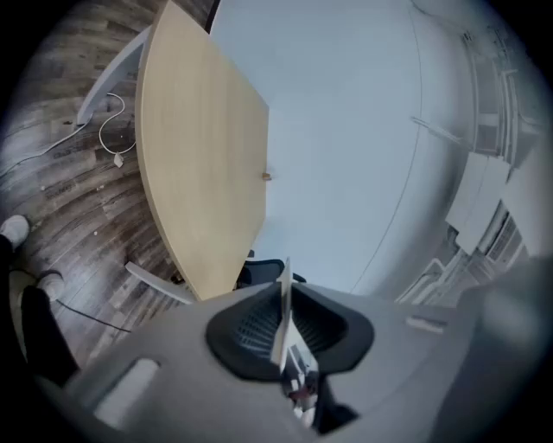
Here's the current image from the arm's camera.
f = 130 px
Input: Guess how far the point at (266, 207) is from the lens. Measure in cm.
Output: Close to 126.5 cm.
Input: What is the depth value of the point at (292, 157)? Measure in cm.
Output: Roughly 102.4 cm.
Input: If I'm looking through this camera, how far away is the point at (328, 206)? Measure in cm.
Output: It's 119.3 cm away.
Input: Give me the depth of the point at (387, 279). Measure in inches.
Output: About 65.0 in from the camera.
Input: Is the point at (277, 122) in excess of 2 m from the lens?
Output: No.
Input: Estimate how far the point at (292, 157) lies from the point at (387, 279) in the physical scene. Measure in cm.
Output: Just about 229.1 cm.
